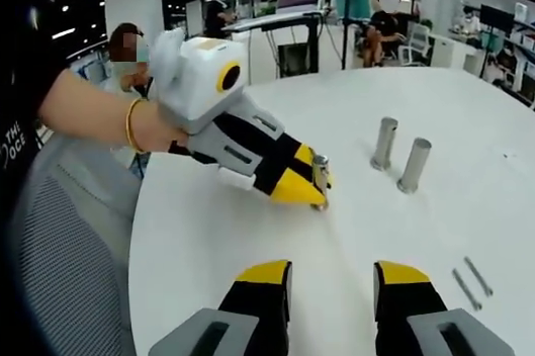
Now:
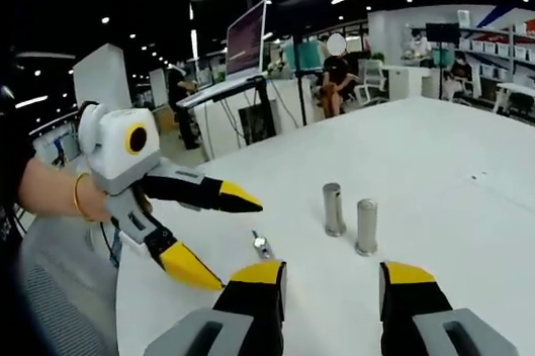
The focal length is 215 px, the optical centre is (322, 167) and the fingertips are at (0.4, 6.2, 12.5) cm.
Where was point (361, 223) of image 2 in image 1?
[412, 161]
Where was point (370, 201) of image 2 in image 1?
[427, 141]
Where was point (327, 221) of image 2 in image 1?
[376, 154]
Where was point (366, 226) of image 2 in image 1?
[415, 164]
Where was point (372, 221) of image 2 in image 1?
[422, 161]
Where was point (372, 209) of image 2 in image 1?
[426, 149]
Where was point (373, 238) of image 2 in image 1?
[417, 178]
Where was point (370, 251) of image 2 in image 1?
[411, 189]
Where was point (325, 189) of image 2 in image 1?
[383, 122]
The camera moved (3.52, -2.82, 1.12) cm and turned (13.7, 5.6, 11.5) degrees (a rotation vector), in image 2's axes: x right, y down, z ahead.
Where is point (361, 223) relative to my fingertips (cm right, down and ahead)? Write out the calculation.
In image 1: (412, 161)
Lens distortion: too large to triangulate
Estimated depth ≈ 19.7 cm
Right of the camera ≈ 3.7 cm
Down from the camera ≈ 5.4 cm
From the fingertips = (right, down, depth) − fingertips = (3.7, 5.4, 19.7) − (0.4, 6.2, 12.5) = (3.3, -0.8, 7.2) cm
Would the fingertips close on that exact spot? no
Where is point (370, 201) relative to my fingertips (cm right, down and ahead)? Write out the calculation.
In image 1: (427, 141)
Lens distortion: too large to triangulate
Estimated depth ≈ 19.5 cm
Right of the camera ≈ 4.5 cm
Down from the camera ≈ 3.2 cm
From the fingertips = (right, down, depth) − fingertips = (4.5, 3.2, 19.5) − (0.4, 6.2, 12.5) = (4.1, -3.0, 7.0) cm
Would the fingertips close on that exact spot? no
